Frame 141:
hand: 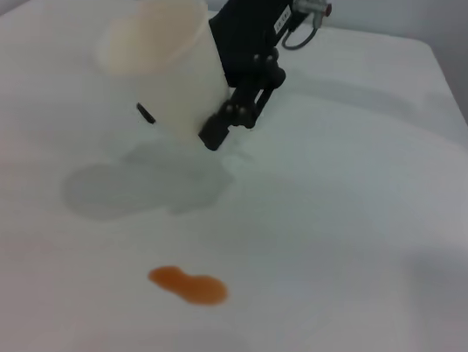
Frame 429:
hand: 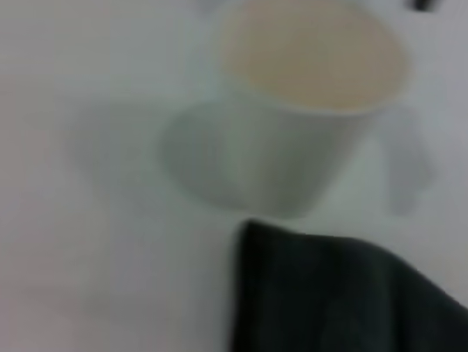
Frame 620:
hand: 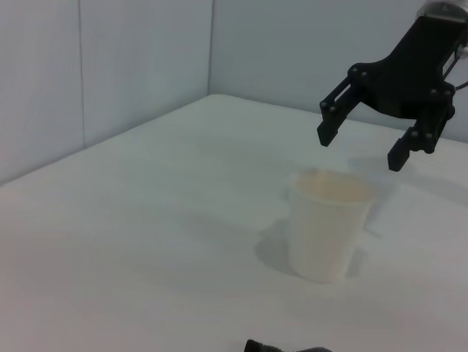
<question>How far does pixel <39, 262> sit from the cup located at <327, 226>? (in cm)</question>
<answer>24.2</answer>
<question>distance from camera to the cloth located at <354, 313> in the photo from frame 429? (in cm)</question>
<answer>21.4</answer>
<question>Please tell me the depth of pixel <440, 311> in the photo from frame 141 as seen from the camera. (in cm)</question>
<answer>34.3</answer>
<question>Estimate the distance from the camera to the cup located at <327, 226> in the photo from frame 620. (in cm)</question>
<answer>43.8</answer>
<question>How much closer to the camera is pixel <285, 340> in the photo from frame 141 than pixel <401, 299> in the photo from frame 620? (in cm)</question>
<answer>14.3</answer>
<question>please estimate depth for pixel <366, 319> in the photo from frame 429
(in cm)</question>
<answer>21.3</answer>
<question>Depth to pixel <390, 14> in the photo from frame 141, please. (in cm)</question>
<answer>81.4</answer>
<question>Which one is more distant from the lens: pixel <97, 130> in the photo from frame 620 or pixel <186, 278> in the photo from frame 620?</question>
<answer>pixel <97, 130> in the photo from frame 620</answer>
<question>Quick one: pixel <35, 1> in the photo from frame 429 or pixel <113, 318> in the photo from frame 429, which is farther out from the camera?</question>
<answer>pixel <35, 1> in the photo from frame 429</answer>
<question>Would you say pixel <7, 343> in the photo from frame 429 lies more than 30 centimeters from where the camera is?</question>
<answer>no</answer>
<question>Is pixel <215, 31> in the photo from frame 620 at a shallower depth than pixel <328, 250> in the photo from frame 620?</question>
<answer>no</answer>
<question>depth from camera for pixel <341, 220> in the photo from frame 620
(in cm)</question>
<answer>43.6</answer>
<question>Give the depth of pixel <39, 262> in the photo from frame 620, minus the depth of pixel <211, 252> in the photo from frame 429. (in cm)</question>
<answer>21.2</answer>
